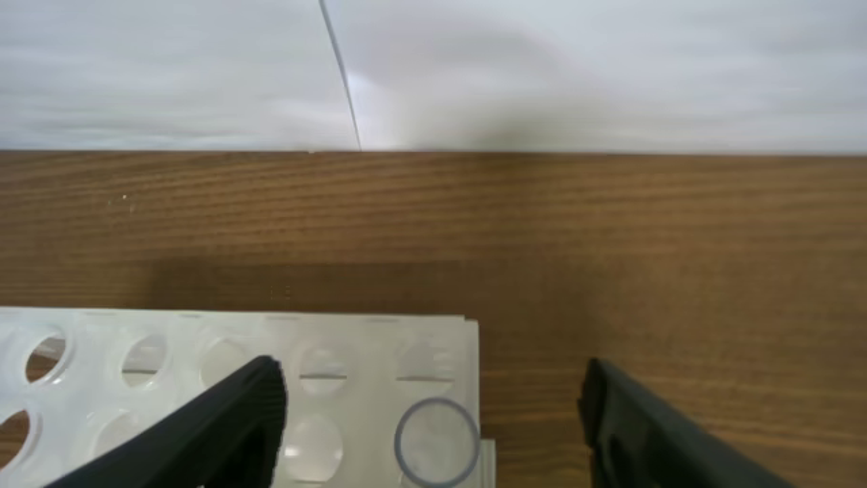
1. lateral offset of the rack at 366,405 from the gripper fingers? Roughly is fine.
My estimate is 2 centimetres left.
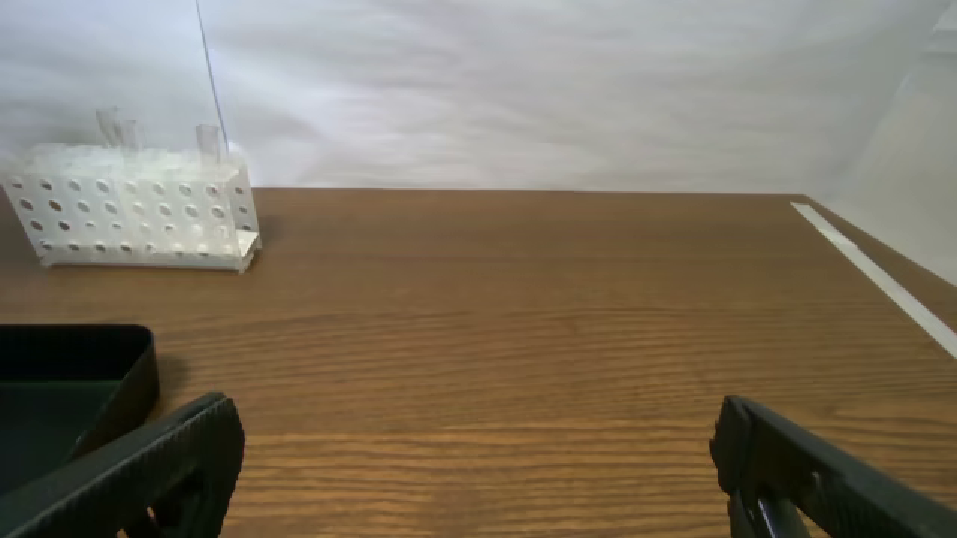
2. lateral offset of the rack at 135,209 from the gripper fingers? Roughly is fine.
My estimate is 30 centimetres left.
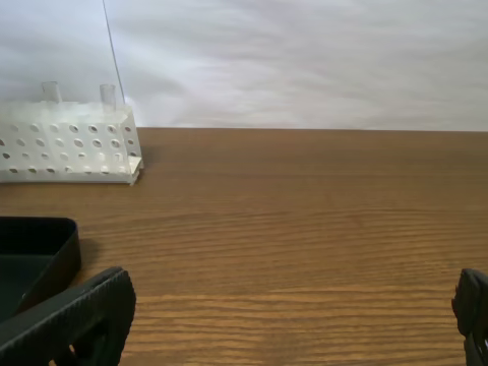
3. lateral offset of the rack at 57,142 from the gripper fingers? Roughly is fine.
My estimate is 30 centimetres left.
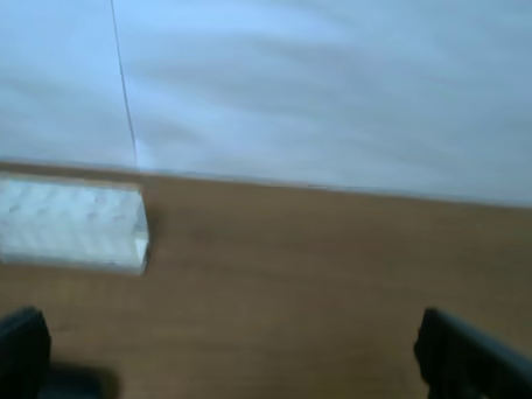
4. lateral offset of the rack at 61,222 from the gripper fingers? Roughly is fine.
My estimate is 19 centimetres left.
